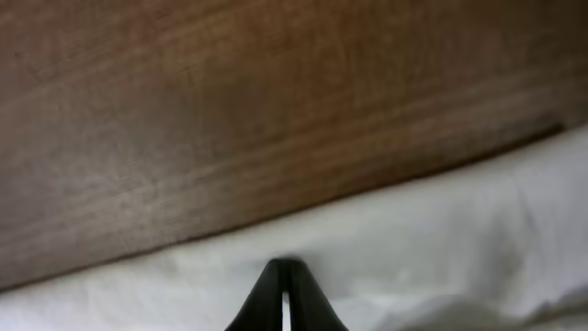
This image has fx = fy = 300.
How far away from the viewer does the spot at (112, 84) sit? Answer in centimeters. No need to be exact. Estimated at 10 centimeters.
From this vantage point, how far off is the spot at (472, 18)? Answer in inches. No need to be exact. I'd say 3 inches.
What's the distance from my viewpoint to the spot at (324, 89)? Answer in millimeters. Maybe 92 millimeters.
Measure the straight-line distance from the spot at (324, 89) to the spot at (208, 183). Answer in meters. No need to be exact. ~0.05 meters
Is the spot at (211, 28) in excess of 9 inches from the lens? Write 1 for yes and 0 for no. 0
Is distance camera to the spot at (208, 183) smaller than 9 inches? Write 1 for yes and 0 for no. 1
